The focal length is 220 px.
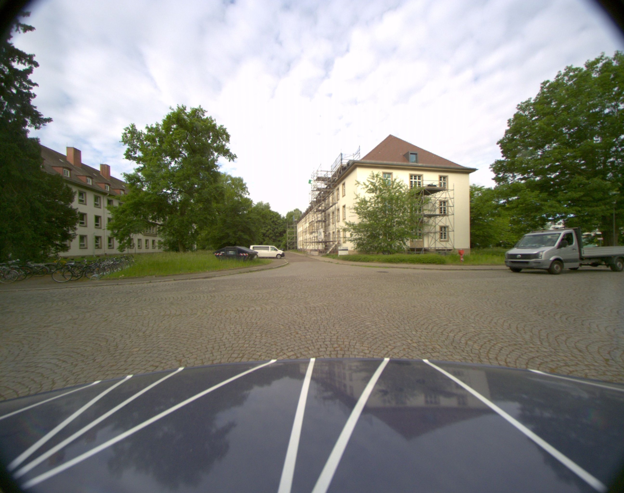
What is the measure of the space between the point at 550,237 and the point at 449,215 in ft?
50.2

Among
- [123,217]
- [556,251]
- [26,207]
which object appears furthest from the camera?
[123,217]

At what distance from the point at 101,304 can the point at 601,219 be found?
32.8 m

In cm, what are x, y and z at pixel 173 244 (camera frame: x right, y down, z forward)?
(-2539, -81, 3980)

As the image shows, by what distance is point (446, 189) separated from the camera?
2625 cm

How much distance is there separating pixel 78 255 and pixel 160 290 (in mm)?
38502

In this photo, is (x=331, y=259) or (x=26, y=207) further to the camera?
(x=331, y=259)

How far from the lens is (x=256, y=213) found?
60589mm

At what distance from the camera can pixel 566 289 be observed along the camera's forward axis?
8.31 metres

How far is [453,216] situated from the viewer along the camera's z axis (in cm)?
3029

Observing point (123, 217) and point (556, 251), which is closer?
point (556, 251)

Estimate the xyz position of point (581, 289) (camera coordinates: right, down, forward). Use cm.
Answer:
(1028, 154, 839)

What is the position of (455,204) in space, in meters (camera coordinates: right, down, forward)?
(19.69, -6.16, 30.33)

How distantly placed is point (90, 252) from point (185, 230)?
19586 mm

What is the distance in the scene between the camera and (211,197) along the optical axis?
104 ft

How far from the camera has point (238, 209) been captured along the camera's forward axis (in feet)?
152

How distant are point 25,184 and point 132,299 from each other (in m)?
17.7

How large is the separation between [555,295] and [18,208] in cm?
3020

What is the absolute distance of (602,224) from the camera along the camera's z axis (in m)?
21.1

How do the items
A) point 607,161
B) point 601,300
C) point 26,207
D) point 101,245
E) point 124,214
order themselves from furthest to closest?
point 101,245 → point 124,214 → point 607,161 → point 26,207 → point 601,300

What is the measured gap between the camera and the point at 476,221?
128ft

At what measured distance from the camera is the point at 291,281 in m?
10.2

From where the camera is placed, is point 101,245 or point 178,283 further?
point 101,245
